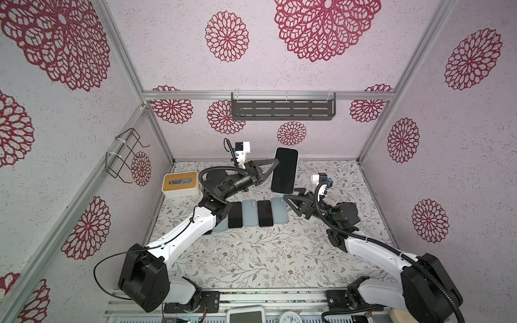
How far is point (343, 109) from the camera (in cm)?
102.7
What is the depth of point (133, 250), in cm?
42.7
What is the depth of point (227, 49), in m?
0.809
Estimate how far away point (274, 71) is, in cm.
88.0
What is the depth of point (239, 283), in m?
0.803
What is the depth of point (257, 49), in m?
0.806
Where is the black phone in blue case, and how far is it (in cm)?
(265, 217), 97.9 cm
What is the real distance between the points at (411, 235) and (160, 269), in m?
1.004
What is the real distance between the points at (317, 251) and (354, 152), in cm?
69.4
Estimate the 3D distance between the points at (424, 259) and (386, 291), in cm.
16.0
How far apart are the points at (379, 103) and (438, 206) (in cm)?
54.8
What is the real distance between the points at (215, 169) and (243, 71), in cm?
55.5
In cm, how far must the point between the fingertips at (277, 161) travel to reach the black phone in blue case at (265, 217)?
42.4
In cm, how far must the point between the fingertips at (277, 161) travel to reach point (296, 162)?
6.0
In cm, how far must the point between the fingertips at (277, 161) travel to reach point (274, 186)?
8.0
